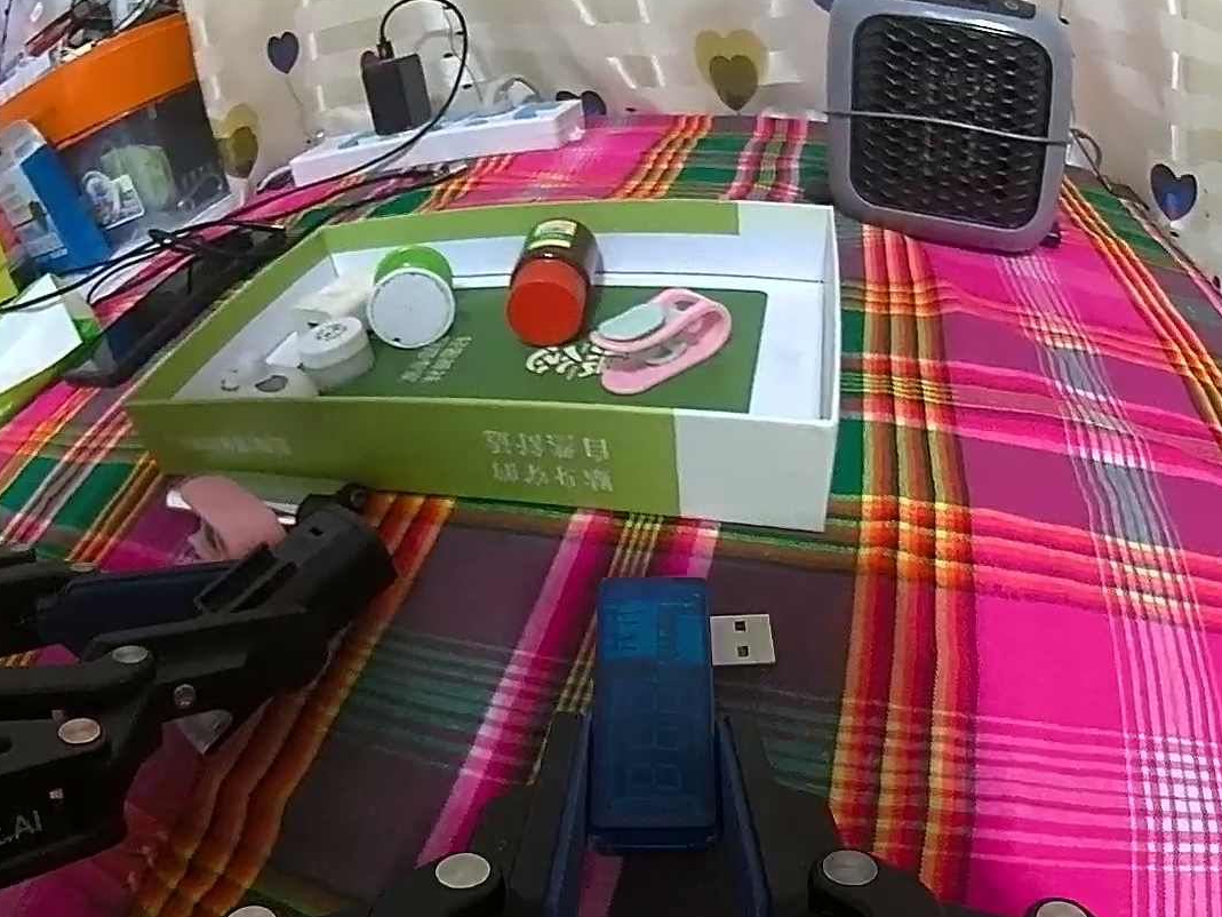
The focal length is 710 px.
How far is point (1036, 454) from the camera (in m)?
0.194
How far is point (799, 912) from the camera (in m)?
0.073
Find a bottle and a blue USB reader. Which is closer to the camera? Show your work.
Bottle: pixel (551, 278), depth ≈ 22.7 cm
Blue USB reader: pixel (653, 783), depth ≈ 11.2 cm
Depths: 11.2 < 22.7
Closer to the camera: blue USB reader
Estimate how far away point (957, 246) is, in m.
0.301
